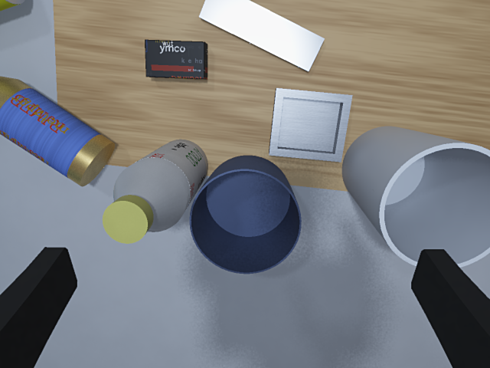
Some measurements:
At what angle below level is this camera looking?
Approx. 74°.

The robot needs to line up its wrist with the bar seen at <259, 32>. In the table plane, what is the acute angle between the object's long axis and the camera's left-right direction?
Approx. 25°.

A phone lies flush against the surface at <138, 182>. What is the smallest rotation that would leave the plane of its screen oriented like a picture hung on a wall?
Approx. 26°.

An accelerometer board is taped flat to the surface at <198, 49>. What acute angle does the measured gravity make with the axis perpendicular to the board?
Approx. 0°.

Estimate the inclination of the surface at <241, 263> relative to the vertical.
Approx. 1°.

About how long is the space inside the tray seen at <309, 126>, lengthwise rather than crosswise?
Approx. 6 centimetres.

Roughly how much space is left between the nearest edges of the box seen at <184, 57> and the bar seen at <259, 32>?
Approx. 2 centimetres.

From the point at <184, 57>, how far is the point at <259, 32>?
Approx. 8 centimetres.

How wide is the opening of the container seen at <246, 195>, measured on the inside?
Approx. 10 centimetres.

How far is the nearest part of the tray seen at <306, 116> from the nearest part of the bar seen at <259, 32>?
Approx. 2 centimetres.

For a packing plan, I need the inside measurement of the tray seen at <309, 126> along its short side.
Approx. 5 centimetres.

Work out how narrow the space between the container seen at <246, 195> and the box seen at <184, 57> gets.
Approx. 9 centimetres.

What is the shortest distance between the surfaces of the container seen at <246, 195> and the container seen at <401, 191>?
Approx. 5 centimetres.

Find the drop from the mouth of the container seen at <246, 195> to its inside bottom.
Approx. 8 centimetres.

